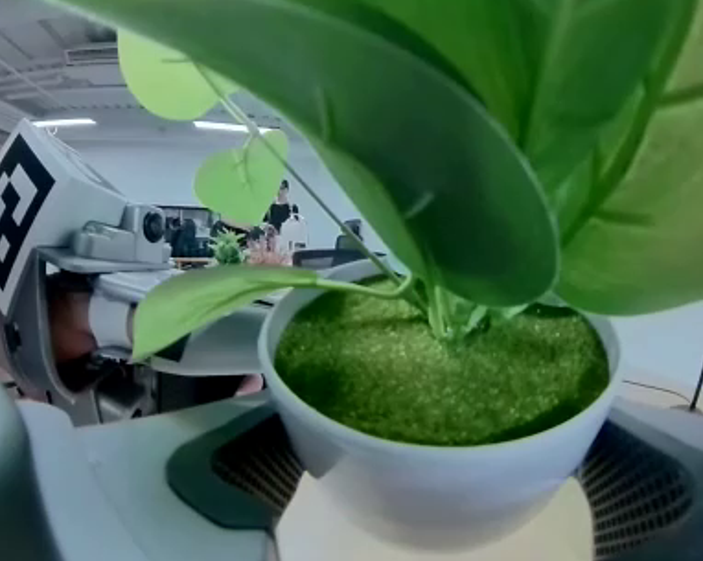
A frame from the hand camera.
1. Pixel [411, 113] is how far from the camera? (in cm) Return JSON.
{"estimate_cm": 3.9}
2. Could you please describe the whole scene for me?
A plant with broad green leaves stands in a white pot in the foreground, with a green, grainy covering around its stems and dark, grid-textured pads on either side of the pot. To the left is some grey and white mechanical equipment with a patterned panel. In the background there is a bright room with ceiling lights, smaller plants and what looks like office furniture.
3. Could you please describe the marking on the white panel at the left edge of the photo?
It has a bold black-and-white pattern of blocky shapes inside a black border, much like a printed fiducial marker.
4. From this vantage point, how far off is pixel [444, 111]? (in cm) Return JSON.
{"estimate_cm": 3.7}
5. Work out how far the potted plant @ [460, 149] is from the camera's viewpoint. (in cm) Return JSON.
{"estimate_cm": 4.0}
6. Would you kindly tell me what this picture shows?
It shows a close-up of a leafy green plant in a white pot, with robotic-looking equipment and an indoor workspace behind it.
